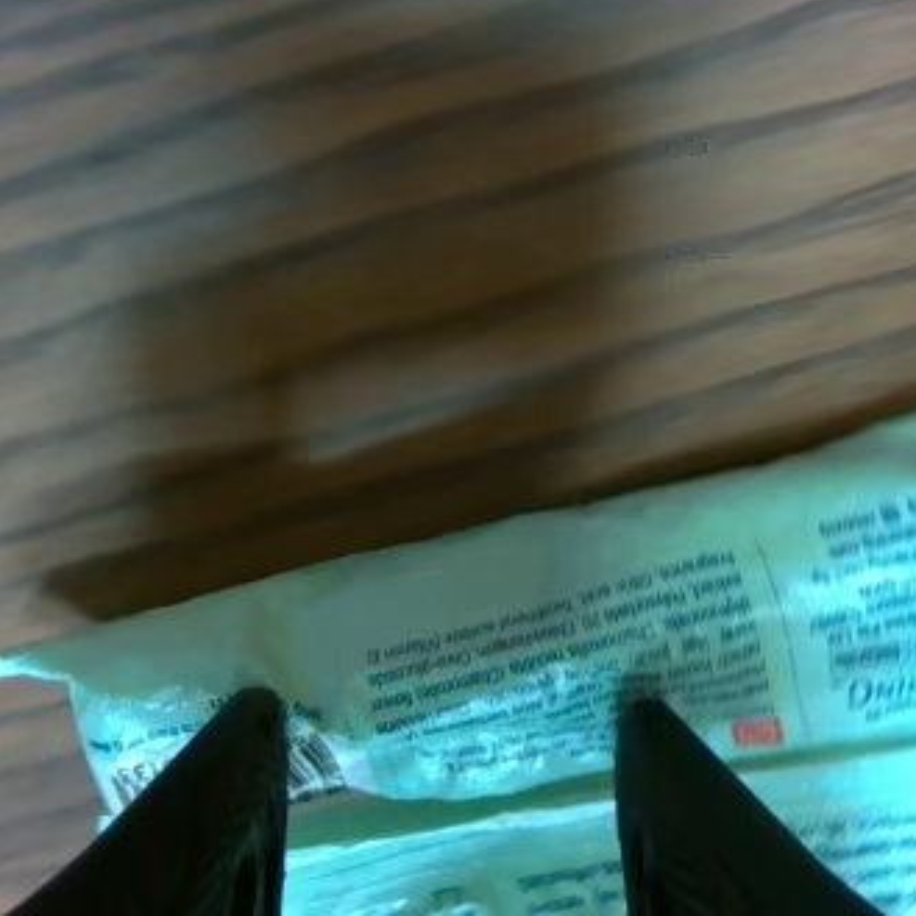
**The green packet at column 867, row 597, left or right of the fingertips, and how much? Use inches.**
1.6in to the right.

**Where is the green packet at column 867, row 597 vertically relative to where my hand is pointing, in the wrist camera image? Use inches.**
0.6in up.

